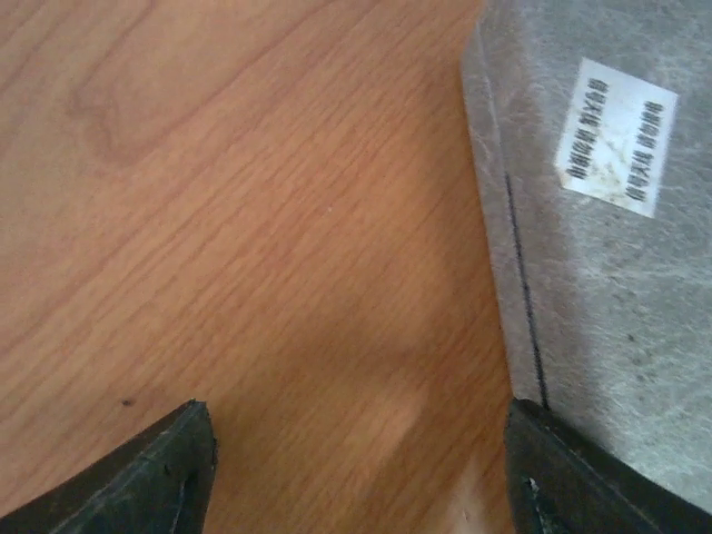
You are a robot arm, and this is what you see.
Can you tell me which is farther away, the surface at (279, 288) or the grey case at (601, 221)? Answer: The surface at (279, 288).
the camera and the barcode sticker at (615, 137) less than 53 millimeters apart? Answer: No.
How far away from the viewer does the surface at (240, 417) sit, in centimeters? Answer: 10.0 centimeters.
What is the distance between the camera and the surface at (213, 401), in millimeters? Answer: 99 millimeters.
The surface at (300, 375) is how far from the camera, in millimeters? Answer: 102 millimeters.
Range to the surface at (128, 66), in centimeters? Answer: 10.7 centimeters.
